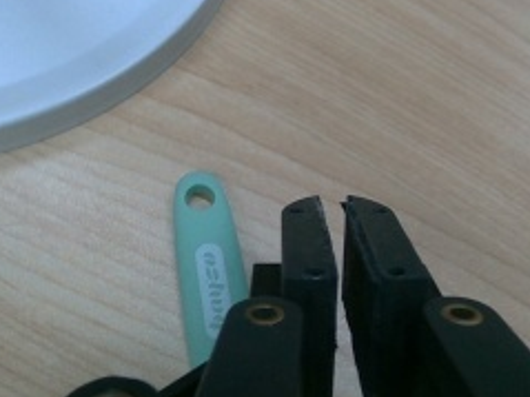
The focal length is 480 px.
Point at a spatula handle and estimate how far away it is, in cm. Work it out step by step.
Position in the image: (207, 262)
Edge pixels: (178, 271), (242, 263)
Apparent span = √((242 - 178)² + (271 - 263)²) = 64 px
Physical span ≈ 1.7 cm
Depth = focal length × physical span / apparent span = 480 × 1.7 / 64 = 12.8 cm
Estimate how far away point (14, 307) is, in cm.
12.0
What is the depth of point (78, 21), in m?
0.141
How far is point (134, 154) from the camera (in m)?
0.140
